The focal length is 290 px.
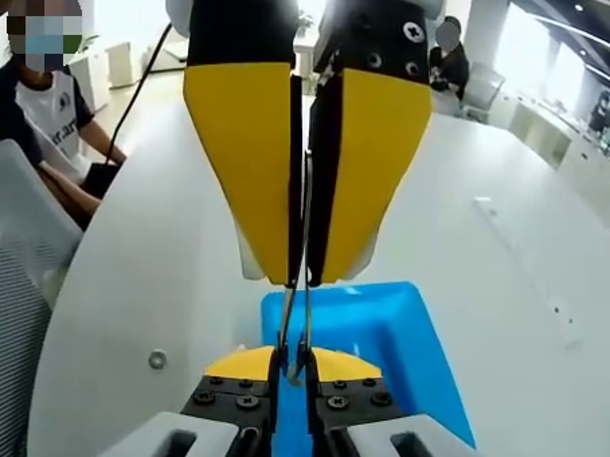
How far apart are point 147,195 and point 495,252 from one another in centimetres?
48.1

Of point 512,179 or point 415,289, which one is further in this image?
point 512,179

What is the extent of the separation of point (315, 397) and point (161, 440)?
48mm

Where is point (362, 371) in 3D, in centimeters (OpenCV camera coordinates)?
(1.9, 4.8, 8.5)

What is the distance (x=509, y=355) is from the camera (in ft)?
0.710

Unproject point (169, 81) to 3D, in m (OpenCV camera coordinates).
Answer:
(-1.810, -1.977, 3.141)

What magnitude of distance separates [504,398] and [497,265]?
0.605 feet

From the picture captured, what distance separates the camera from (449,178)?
1.522 ft

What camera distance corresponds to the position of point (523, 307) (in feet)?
0.863

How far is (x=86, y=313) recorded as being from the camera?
0.655ft

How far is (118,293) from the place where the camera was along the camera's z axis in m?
0.224

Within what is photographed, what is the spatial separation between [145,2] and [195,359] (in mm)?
4569

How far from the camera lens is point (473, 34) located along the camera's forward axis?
8.591 feet

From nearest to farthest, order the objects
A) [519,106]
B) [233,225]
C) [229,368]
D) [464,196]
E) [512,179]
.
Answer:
[229,368] < [233,225] < [464,196] < [512,179] < [519,106]

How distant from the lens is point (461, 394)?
19.0 centimetres

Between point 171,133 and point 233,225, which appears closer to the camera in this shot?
point 233,225

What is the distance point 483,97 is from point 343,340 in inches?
90.24

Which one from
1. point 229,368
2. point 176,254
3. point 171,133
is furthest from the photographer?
point 171,133

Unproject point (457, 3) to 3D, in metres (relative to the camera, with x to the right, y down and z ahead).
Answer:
(2.111, -3.023, 2.513)

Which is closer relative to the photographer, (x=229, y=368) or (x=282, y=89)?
(x=282, y=89)

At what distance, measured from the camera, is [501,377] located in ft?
0.655

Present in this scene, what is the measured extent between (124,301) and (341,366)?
0.224 metres

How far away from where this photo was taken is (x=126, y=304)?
0.218m
